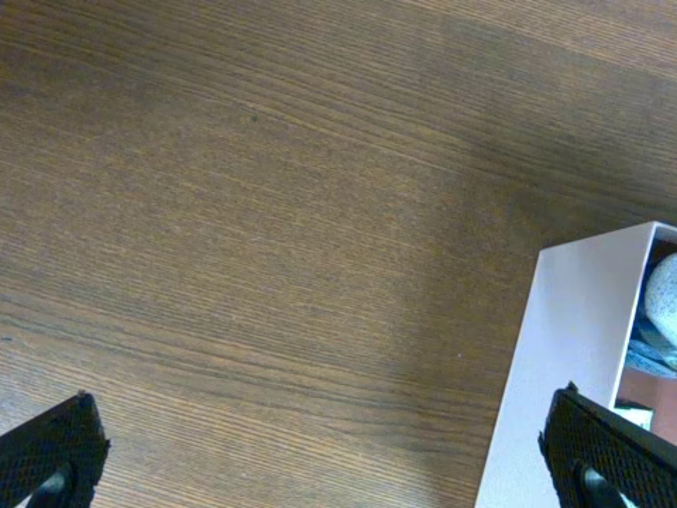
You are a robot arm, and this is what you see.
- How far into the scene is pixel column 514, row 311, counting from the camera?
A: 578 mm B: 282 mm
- B
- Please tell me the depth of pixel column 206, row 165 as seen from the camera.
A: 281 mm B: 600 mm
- A
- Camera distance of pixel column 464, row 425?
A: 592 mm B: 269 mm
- B
